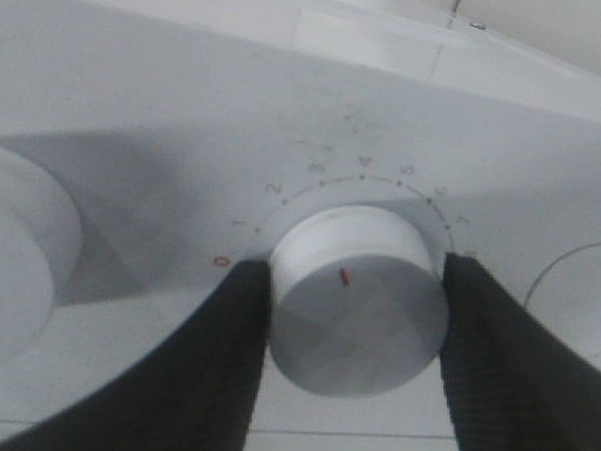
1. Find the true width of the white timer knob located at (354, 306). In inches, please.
1.3 in, roughly.
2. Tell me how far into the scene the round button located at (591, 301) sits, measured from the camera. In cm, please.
Around 14.4 cm.
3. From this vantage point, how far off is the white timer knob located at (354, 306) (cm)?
Around 10.7 cm.
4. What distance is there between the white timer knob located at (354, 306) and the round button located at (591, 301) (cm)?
Around 7.0 cm.
